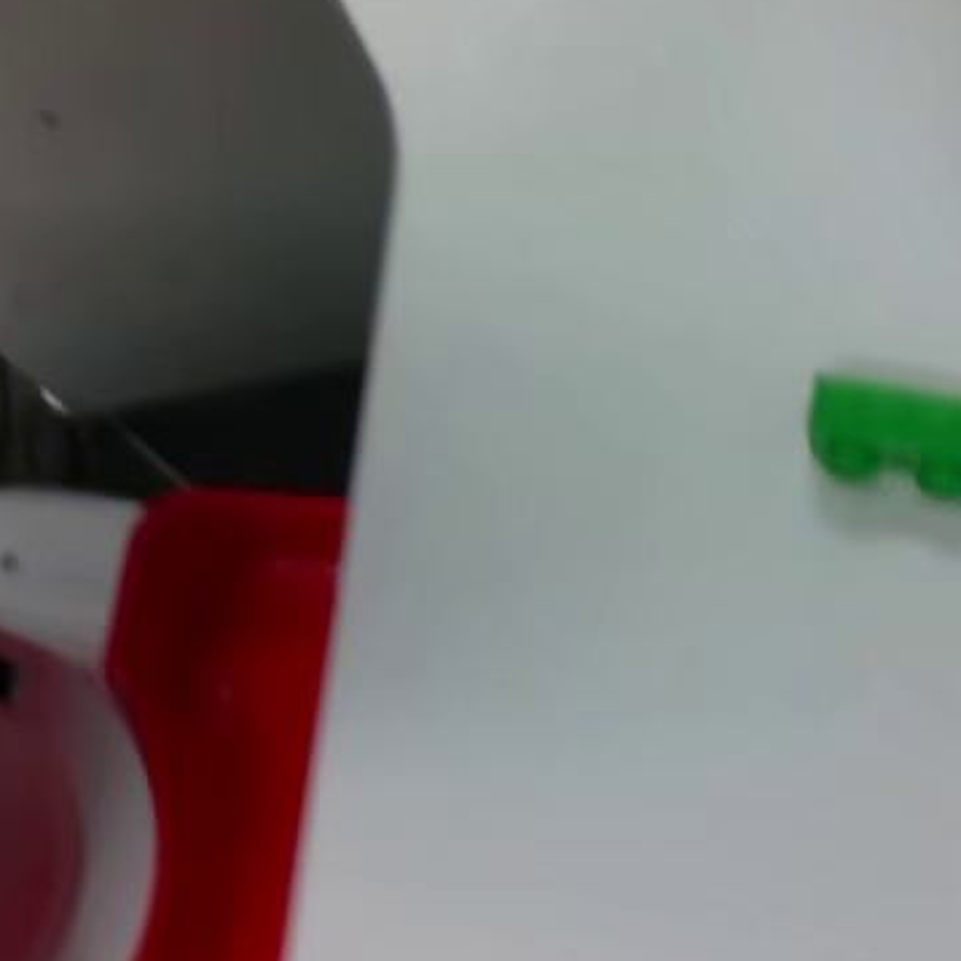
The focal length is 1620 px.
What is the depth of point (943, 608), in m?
0.271
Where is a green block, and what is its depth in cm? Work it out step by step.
Location: (943, 438)
Endpoints: (900, 469), (915, 387)
Size in pixels = sqrt((915 - 900)^2 + (469 - 387)^2) = 83 px
Physical size: about 1.4 cm
Depth = focal length * physical size / size in pixels = 1620 * 1.4 / 83 = 27.3 cm
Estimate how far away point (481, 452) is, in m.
0.293
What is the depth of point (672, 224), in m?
0.299
